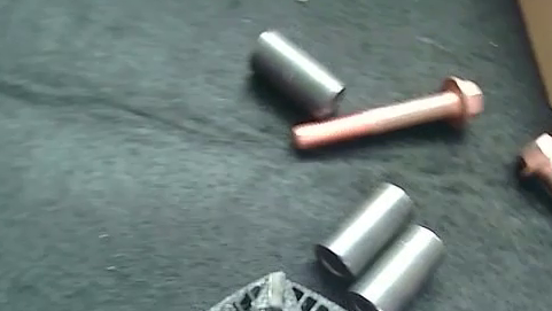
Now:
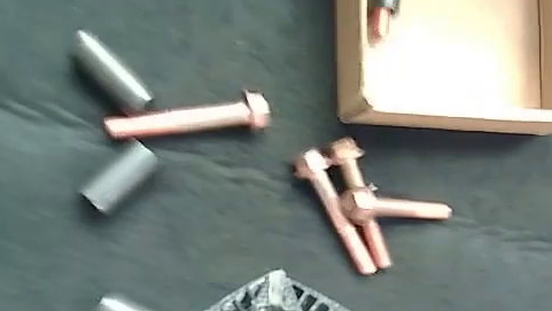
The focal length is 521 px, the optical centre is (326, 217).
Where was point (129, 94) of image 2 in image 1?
[319, 91]
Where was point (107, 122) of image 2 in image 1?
[295, 130]
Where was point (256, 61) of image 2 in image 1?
[443, 56]
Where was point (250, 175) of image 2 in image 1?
[464, 181]
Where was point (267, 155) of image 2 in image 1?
[480, 156]
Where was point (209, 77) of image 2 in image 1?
[396, 76]
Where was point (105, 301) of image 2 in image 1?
out of view
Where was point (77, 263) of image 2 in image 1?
hidden
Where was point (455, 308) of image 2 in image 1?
out of view
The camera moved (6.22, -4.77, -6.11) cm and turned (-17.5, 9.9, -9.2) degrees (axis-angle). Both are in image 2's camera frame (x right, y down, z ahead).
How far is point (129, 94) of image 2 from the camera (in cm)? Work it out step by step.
In image 1: (319, 91)
Lens distortion: small
Corrected for the turn = (319, 91) rotated by (17.5, -9.9, 9.2) degrees = (258, -108)
Disparity in y = -108 - 94 = -202 px
Pixels from centre = -108 - 217 = -325 px
Depth = (focal length * move down - pixels from centre * move ahead) / disparity = (521 * (-4.77) - (-325) * (-6.11)) / (-202) = (-2485.17 - 1985.75) / (-202) = -4470.92 / (-202) = 22.1 cm
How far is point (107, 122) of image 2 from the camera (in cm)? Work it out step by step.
In image 1: (295, 130)
Lens distortion: small
Corrected for the turn = (295, 130) rotated by (17.5, -9.9, 9.2) degrees = (224, -65)
Disparity in y = -65 - 122 = -187 px
Pixels from centre = -65 - 217 = -282 px
Depth = (focal length * move down - pixels from centre * move ahead) / disparity = (521 * (-4.77) - (-282) * (-6.11)) / (-187) = (-2485.17 - 1723.02) / (-187) = -4208.19 / (-187) = 22.5 cm
